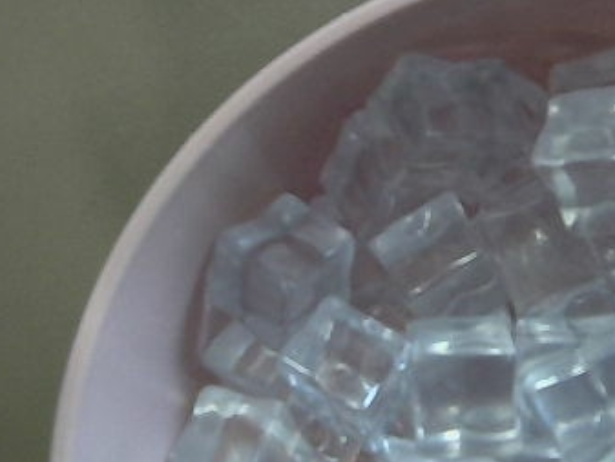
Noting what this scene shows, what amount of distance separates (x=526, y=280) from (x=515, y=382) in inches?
0.88

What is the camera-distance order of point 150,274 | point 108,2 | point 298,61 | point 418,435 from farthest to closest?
point 108,2, point 418,435, point 150,274, point 298,61

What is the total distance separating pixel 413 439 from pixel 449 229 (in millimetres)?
45

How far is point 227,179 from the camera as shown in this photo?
6.26 inches

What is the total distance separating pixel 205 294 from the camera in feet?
0.608

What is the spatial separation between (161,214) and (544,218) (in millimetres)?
79

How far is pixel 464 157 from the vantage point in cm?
17.3

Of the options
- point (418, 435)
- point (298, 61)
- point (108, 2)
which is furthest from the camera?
point (108, 2)

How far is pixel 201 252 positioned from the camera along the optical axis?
0.571ft

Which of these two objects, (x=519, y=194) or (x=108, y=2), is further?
(x=108, y=2)

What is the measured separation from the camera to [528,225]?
0.577ft

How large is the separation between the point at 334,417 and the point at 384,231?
41 mm

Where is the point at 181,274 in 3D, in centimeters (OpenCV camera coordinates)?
(-2.5, 0.9, 17.2)

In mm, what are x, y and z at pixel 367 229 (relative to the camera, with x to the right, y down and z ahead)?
(13, 0, 185)

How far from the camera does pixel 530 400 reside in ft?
0.536

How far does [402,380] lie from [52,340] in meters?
0.128

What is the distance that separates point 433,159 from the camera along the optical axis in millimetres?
174

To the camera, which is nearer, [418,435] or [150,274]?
[150,274]

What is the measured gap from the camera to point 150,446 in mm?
181

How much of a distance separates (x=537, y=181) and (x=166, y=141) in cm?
11.8

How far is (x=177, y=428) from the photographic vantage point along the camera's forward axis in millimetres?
191

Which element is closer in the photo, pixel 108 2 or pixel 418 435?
pixel 418 435

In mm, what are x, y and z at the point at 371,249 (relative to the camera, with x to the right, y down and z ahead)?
(14, 4, 185)
